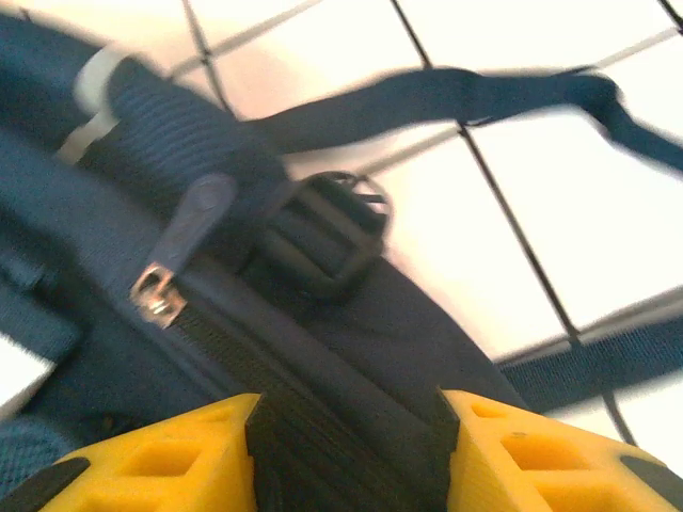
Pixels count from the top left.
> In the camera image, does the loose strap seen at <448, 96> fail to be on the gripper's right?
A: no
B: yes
A
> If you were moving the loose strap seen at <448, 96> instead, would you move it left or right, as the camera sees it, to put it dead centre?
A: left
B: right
A
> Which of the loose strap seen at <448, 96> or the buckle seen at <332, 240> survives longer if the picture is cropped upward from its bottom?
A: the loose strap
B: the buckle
A
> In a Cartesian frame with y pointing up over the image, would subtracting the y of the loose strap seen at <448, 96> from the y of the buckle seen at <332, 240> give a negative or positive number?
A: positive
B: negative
B
